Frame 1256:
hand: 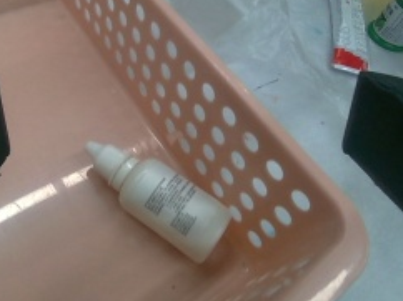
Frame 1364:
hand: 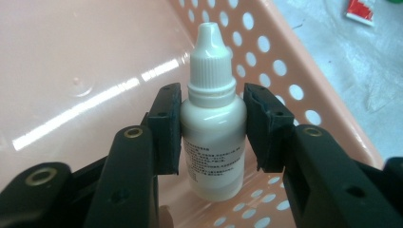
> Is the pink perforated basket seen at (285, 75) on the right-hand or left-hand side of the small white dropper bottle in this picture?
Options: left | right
right
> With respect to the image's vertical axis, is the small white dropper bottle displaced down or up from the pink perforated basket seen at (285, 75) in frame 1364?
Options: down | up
down
